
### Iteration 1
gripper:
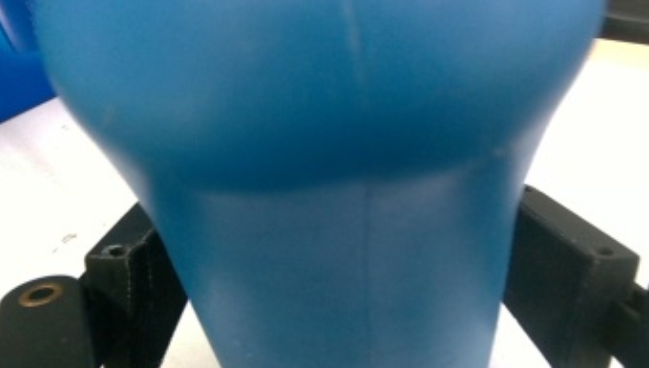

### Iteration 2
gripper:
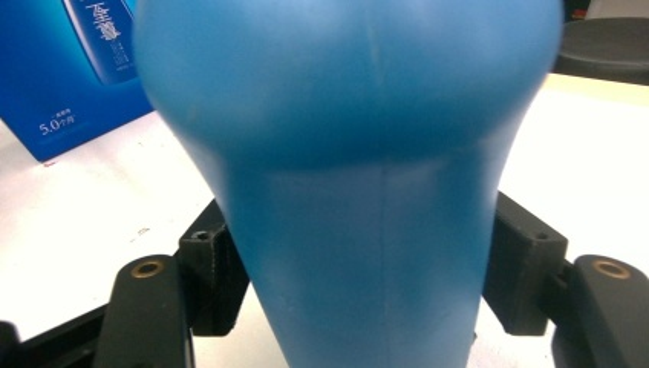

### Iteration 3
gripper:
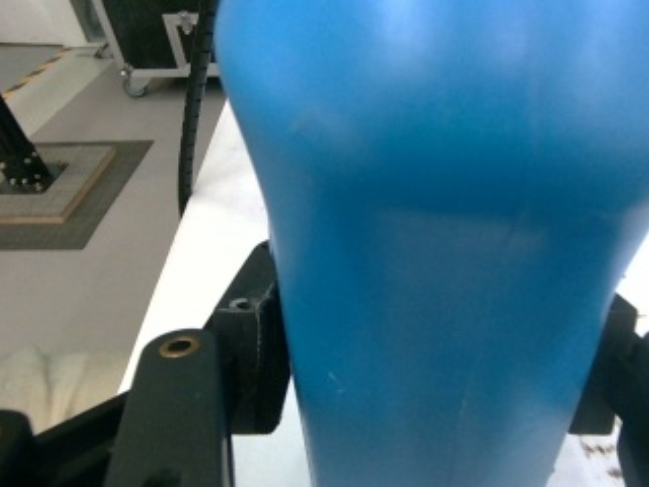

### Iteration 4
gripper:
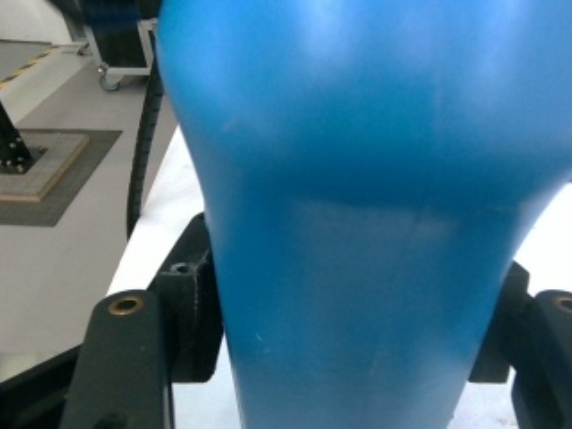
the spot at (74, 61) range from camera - 95 in
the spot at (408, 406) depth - 3 in
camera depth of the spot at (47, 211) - 53 in
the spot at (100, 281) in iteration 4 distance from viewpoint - 44 in
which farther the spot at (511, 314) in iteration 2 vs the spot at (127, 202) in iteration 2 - the spot at (127, 202) in iteration 2
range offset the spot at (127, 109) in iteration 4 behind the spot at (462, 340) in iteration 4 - 73 in
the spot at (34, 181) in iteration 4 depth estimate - 57 in
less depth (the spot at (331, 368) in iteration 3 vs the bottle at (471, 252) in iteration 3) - the bottle at (471, 252) in iteration 3
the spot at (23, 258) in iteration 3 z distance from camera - 53 in
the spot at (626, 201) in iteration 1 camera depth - 9 in
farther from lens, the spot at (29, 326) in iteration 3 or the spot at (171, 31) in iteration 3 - the spot at (171, 31) in iteration 3
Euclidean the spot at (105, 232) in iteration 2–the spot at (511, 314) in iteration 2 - 11 in
